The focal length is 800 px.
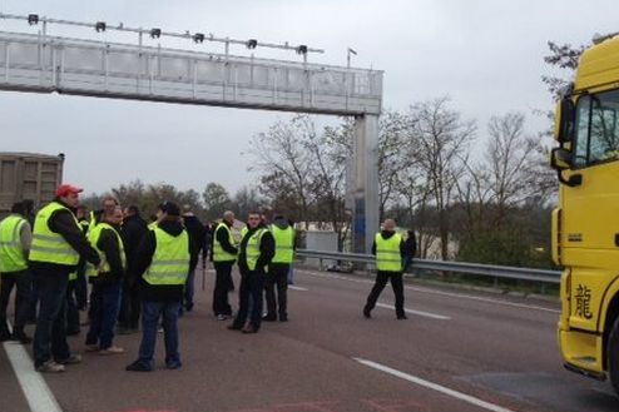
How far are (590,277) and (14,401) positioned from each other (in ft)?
17.1

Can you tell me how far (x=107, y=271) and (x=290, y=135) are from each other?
31844 mm

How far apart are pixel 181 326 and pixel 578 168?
23.7 feet

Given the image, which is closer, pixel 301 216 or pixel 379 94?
pixel 379 94

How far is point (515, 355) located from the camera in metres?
10.1

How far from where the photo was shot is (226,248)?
14.0 metres

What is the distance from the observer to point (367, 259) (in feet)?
86.6

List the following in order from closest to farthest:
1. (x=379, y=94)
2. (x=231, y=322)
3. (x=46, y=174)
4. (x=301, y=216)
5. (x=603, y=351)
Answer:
1. (x=603, y=351)
2. (x=231, y=322)
3. (x=46, y=174)
4. (x=379, y=94)
5. (x=301, y=216)

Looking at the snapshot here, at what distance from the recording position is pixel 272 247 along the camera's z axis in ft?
38.9

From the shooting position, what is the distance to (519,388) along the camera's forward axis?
25.8 feet

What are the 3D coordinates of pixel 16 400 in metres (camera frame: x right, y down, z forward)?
(-2.61, 1.73, 7.16)

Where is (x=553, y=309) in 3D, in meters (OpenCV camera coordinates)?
(5.00, 2.13, 16.20)

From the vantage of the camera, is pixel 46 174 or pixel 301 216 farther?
pixel 301 216

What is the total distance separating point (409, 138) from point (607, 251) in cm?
3044

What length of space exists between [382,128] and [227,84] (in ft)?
38.5

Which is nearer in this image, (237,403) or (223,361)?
(237,403)

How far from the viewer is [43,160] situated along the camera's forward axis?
1870 centimetres

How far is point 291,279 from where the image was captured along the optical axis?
22132mm

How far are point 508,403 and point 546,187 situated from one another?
74.8ft

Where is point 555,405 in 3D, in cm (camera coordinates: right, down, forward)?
(224, 181, 715)

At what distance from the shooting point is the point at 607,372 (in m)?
6.85

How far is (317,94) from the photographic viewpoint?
93.2 feet

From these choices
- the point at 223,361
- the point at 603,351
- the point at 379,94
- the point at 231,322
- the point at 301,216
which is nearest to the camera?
the point at 603,351
